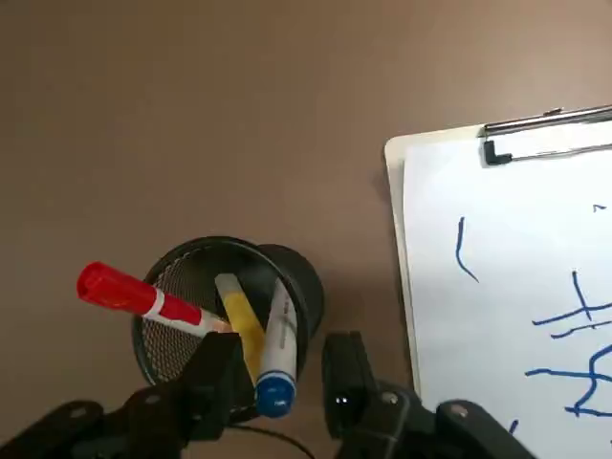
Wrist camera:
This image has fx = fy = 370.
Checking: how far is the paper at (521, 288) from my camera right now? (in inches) The camera is 9.5 in from the paper at (521, 288).
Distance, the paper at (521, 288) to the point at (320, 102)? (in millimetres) 188 mm
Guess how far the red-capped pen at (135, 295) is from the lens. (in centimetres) 16.5 cm, roughly.
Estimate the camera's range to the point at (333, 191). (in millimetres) Around 267 mm.
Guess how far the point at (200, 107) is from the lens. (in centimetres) It's 28.5 cm away.
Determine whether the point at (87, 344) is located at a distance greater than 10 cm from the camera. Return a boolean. True
